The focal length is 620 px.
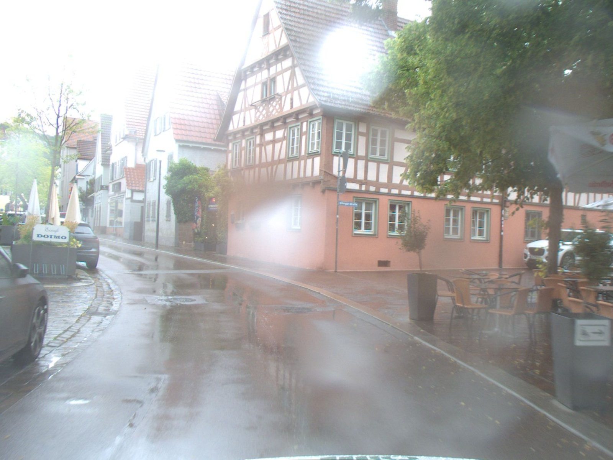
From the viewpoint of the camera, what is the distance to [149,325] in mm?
9715

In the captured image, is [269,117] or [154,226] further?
[154,226]

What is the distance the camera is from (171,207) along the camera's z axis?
36.6 metres

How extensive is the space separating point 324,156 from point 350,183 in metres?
1.35

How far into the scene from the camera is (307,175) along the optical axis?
22247mm

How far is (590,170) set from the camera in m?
9.53

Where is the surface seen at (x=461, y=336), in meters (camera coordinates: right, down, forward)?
(2.20, 1.45, 8.71)

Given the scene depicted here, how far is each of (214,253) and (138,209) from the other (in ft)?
60.7

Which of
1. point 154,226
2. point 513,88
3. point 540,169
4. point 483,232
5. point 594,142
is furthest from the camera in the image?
point 154,226

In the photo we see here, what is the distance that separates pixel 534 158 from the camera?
12115 millimetres

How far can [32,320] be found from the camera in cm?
690

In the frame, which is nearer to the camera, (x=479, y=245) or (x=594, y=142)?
(x=594, y=142)

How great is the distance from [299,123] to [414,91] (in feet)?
33.7

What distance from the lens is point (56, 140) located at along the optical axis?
1678 cm

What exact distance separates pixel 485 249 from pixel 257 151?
33.6 feet

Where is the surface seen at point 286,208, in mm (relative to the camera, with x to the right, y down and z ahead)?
(-773, -801, 23960)

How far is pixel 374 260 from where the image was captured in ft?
72.8

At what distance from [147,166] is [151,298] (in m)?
30.4

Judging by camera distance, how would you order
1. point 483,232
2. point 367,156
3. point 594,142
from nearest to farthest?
point 594,142 → point 367,156 → point 483,232

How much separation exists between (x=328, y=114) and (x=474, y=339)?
13.9 m

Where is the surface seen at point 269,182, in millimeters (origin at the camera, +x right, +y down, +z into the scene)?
(-1481, -1817, 25040)

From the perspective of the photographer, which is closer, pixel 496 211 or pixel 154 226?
pixel 496 211

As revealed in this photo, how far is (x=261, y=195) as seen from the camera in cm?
2598
